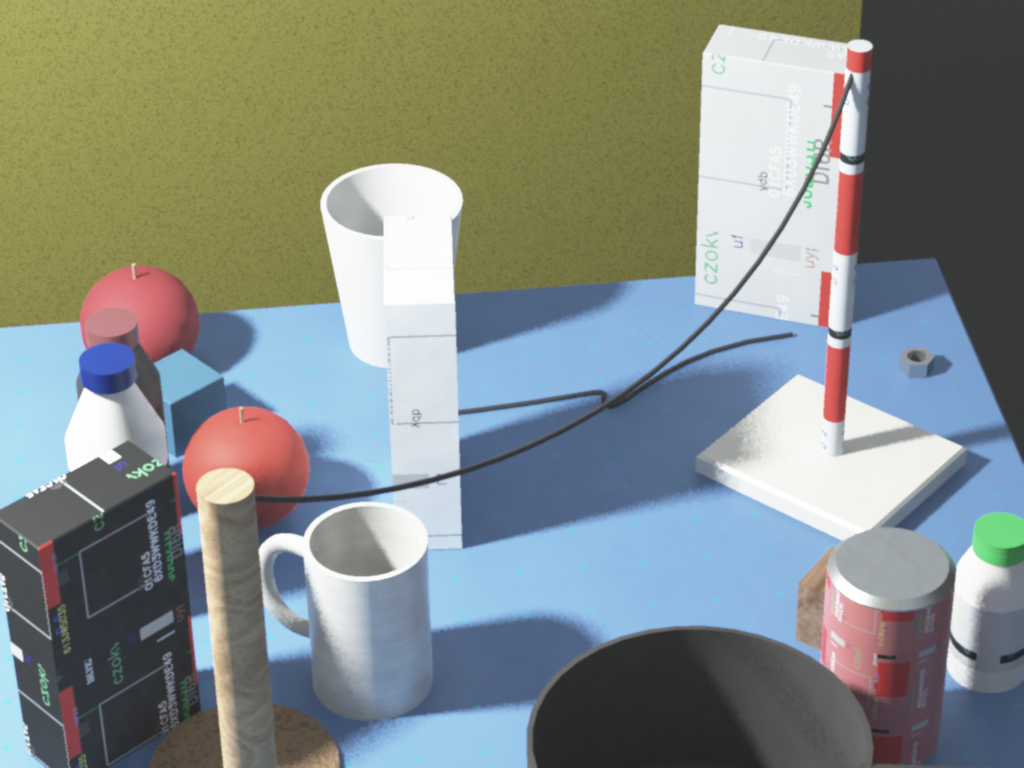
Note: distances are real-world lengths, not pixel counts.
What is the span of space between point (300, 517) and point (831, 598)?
37.2 cm

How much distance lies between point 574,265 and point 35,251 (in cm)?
41.8

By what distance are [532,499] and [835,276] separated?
0.228 m

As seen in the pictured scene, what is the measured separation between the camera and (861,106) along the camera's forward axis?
1.550 m

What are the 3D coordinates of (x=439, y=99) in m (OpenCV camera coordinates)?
(-0.054, -0.214, 2.110)

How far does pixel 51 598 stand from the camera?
1415 millimetres

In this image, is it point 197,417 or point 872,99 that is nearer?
point 197,417

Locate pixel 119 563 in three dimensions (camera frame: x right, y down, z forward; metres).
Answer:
(-0.201, 0.092, 1.440)

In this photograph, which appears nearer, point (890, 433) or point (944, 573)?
point (944, 573)

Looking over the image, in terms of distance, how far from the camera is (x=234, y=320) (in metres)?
1.844

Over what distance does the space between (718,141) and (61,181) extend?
579mm

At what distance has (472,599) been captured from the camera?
1613 millimetres

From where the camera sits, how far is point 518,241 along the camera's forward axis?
2.193 m

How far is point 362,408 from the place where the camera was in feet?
5.786

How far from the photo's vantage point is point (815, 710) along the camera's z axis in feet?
4.712

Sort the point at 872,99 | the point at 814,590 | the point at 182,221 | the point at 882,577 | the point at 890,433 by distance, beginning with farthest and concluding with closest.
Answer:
1. the point at 872,99
2. the point at 182,221
3. the point at 890,433
4. the point at 814,590
5. the point at 882,577

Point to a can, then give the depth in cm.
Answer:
[891, 635], 143.0 cm

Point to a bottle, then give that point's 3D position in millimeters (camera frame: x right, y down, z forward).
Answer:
(990, 608), at (257, 120, 1509)

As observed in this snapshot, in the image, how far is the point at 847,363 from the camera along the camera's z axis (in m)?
1.655
